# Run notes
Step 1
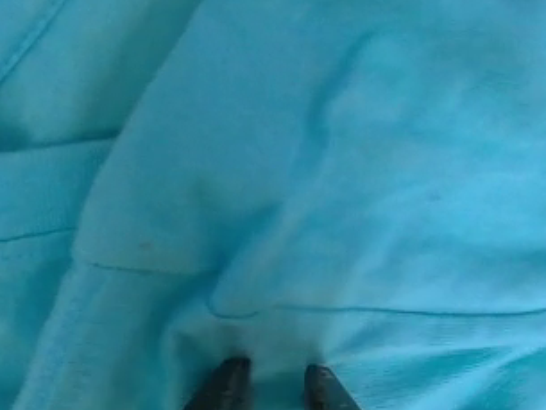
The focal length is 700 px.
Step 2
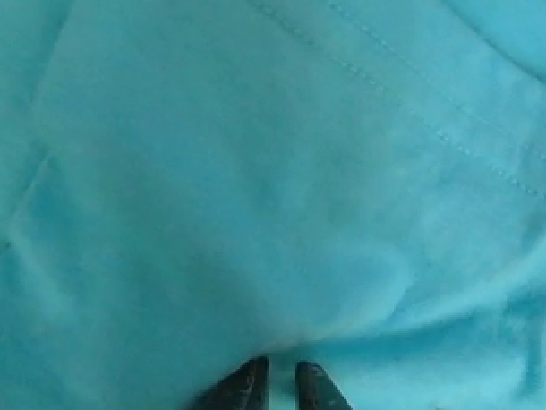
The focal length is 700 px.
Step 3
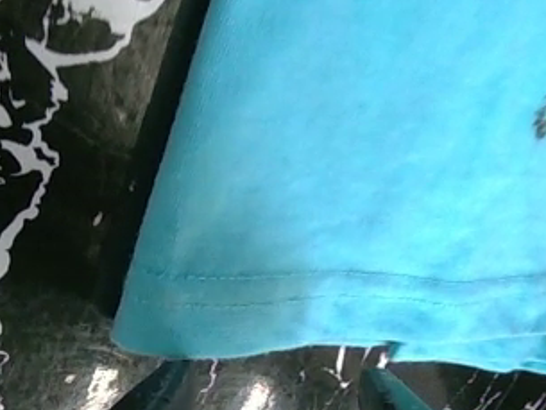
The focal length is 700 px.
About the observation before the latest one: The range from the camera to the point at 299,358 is 14.6 cm.
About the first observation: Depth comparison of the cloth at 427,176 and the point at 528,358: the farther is the point at 528,358.
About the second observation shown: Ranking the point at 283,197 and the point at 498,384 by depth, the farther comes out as the point at 498,384.
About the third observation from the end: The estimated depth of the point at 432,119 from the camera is 13.0 cm.
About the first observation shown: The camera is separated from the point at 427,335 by 14.6 cm.
